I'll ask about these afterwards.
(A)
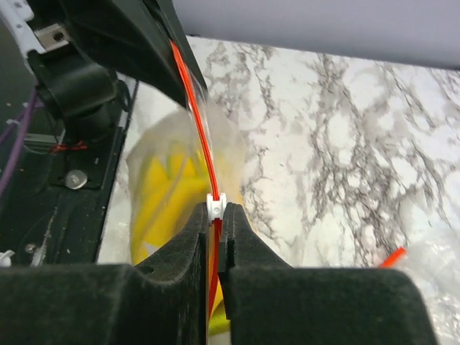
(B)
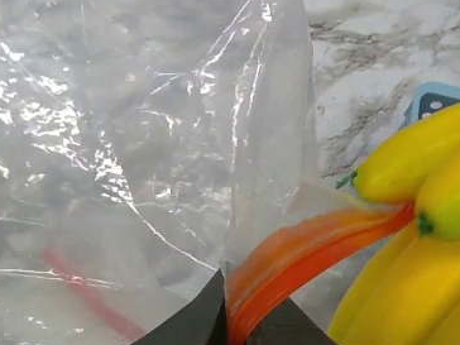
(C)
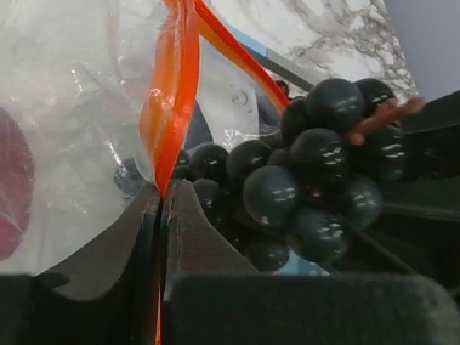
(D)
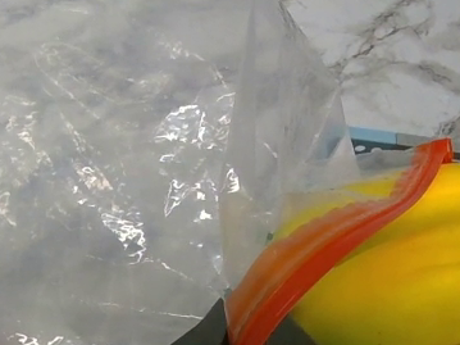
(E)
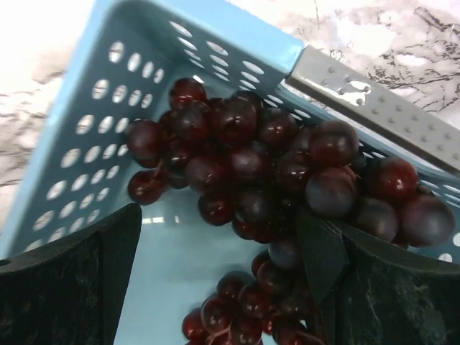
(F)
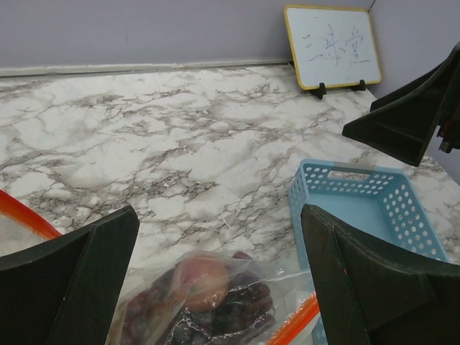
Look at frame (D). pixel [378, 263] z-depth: 14 cm
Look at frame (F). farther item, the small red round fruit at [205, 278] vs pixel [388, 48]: Pixel [388, 48]
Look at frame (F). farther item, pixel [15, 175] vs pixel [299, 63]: Pixel [299, 63]
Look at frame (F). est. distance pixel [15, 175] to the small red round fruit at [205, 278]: 36 cm
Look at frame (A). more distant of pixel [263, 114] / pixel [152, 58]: Pixel [263, 114]
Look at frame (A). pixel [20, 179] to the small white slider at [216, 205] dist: 40 cm
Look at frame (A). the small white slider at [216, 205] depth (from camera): 14 cm
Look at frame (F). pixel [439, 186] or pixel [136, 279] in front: Pixel [136, 279]
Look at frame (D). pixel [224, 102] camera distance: 40 cm
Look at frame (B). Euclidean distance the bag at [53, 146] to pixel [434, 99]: 30 cm
